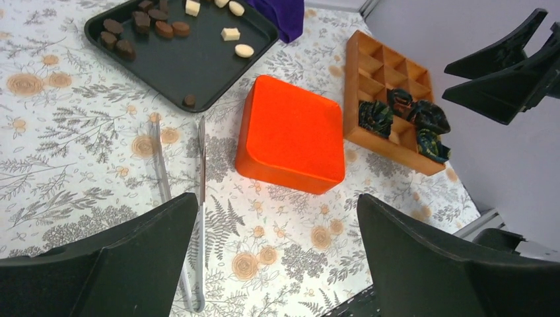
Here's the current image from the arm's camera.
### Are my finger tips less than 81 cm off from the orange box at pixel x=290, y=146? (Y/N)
Y.

